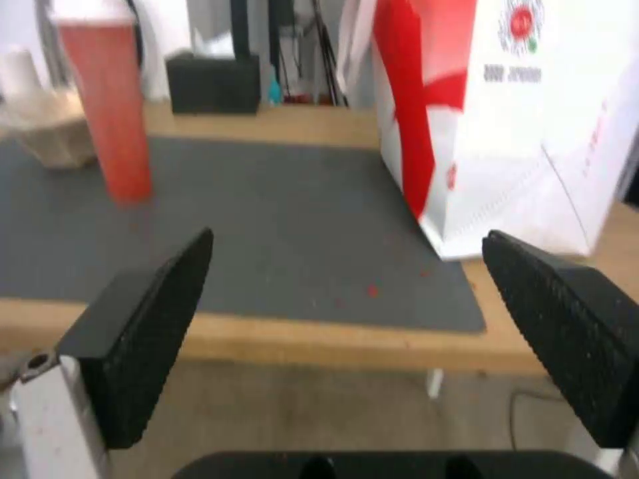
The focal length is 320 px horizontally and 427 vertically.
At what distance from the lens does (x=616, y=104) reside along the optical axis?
33.0 cm

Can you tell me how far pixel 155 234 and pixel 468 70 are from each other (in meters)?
0.382

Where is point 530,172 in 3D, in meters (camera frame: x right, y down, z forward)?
(0.230, -0.055, 0.353)

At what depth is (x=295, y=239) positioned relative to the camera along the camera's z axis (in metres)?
0.409

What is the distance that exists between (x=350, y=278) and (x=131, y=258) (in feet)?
0.815

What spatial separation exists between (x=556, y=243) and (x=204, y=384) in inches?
47.93

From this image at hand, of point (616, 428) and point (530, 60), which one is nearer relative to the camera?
point (616, 428)

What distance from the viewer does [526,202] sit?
0.365 meters

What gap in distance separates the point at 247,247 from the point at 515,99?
31.5 centimetres

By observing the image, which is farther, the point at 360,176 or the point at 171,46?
the point at 171,46

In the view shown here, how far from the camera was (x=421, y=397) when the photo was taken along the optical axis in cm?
129.1

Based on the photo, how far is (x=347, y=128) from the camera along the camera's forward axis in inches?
30.25

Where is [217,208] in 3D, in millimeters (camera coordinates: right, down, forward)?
(-145, -32, 458)

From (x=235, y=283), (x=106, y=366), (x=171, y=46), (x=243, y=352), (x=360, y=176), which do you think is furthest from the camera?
(x=171, y=46)

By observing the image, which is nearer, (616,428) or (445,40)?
(616,428)

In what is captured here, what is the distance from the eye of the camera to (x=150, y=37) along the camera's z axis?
83.6cm

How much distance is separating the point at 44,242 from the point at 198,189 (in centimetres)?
19.2

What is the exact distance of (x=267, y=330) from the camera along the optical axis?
11.75 inches

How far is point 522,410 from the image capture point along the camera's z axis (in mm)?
1295

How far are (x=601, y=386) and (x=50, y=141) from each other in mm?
641

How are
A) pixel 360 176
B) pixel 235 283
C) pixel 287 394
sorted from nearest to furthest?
pixel 235 283 → pixel 360 176 → pixel 287 394

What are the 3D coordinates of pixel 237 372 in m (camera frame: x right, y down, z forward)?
(-0.331, 0.403, 1.300)

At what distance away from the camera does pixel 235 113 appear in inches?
31.36
